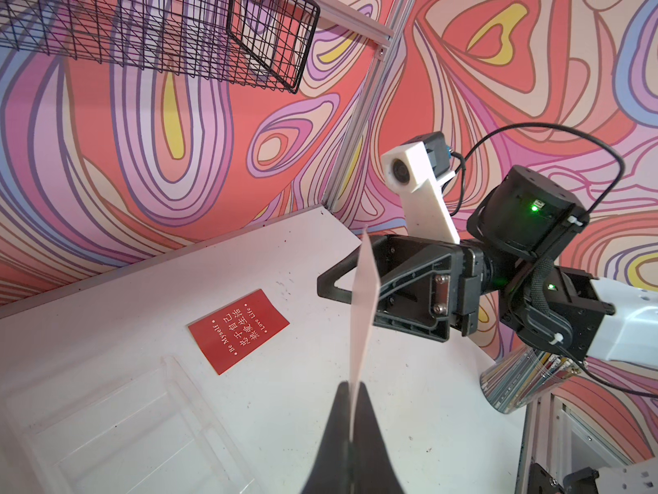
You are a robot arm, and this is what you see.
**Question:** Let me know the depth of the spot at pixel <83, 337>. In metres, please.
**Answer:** approximately 0.421 m

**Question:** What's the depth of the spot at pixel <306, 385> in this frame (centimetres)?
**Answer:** approximately 47.2 cm

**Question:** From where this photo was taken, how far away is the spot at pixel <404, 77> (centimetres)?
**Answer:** approximately 65.3 cm

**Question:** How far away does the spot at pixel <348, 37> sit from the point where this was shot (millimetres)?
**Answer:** approximately 584 mm

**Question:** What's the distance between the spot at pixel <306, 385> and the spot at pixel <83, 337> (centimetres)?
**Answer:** approximately 33.0 cm

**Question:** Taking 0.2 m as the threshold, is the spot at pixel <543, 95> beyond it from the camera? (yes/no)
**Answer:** yes

